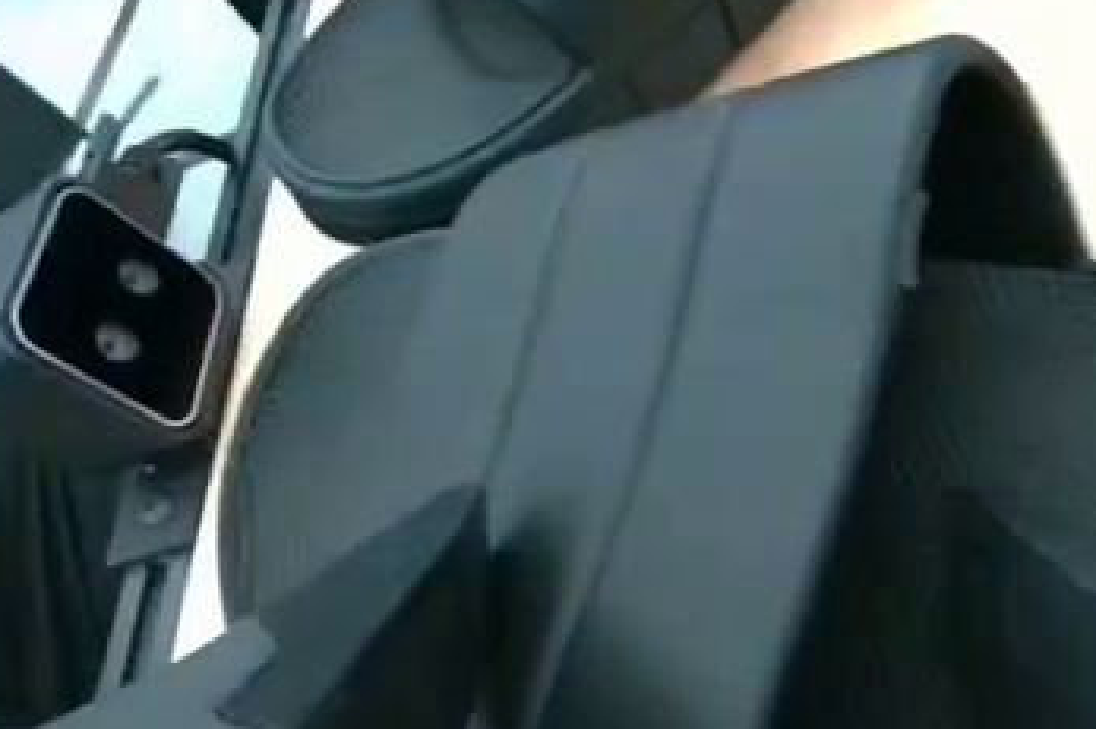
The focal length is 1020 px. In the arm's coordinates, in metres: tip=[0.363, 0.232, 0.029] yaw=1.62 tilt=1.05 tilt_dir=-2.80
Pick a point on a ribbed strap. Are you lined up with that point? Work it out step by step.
Ribbed strap: pixel (772, 317)
Going straight down, the gripper lands at: (718, 519)
Error right in the picture ≈ 0.014 m
Error up in the picture ≈ 0.008 m
Picture right, in the arm's axes = (cos(yaw), sin(yaw)) = (cos(1.62), sin(1.62)) = (-0.049, 0.999)
Picture up, in the arm's axes = (-sin(yaw), cos(yaw)) = (-0.999, -0.049)
Move = error right × picture right + error up × picture up = 0.014 × (-0.049, 0.999) + 0.008 × (-0.999, -0.049) = (-0.009, 0.014) m
New position = tip + move = (0.363, 0.232) + (-0.009, 0.014) = (0.354, 0.246) m
Length of the move = √((-0.009)² + 0.014²) = 0.017 m
Lined up (within 0.02 m)? 0.017 < 0.02, so yes
